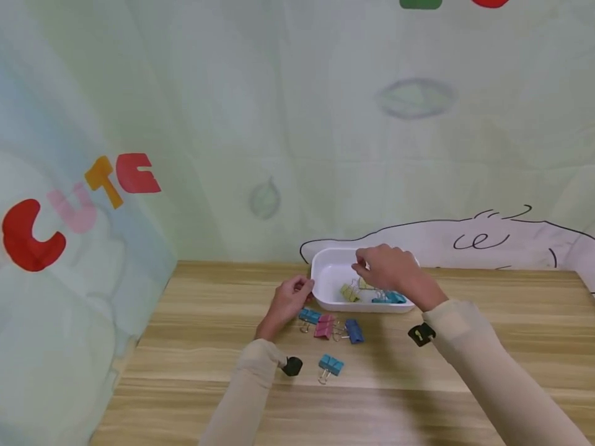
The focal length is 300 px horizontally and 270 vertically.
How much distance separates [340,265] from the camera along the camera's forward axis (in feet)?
2.31

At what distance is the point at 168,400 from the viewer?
0.55 meters

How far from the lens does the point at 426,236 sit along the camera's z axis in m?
0.68

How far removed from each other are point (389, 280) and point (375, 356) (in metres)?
0.24

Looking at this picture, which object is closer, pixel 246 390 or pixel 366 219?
pixel 246 390

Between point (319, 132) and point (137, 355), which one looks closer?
point (319, 132)

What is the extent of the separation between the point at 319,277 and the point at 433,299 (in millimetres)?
321

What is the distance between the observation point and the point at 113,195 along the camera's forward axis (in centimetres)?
54.7

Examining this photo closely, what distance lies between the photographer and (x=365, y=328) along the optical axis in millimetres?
633

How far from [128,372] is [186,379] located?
11.1 centimetres

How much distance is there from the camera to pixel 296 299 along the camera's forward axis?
584mm

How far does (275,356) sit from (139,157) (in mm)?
453

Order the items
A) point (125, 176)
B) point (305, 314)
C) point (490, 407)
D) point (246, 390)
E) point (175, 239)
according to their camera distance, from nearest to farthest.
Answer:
point (490, 407) → point (246, 390) → point (125, 176) → point (305, 314) → point (175, 239)

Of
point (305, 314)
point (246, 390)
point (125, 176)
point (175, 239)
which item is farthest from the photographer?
point (175, 239)

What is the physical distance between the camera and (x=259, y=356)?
18.96 inches

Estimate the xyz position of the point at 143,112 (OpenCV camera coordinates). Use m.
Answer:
(-0.244, -0.195, 0.496)

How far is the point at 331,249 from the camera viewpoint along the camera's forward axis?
70.8 cm

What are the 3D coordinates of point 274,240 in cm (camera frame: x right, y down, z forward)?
(-5.2, 4.6, 71.2)

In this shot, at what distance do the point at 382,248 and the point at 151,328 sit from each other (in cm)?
51.7

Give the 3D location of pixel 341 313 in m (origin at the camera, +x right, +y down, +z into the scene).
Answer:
(0.097, 0.220, 0.653)

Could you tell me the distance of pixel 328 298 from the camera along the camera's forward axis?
2.285ft

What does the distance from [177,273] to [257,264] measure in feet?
0.63

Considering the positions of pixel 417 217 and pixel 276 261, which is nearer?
pixel 417 217
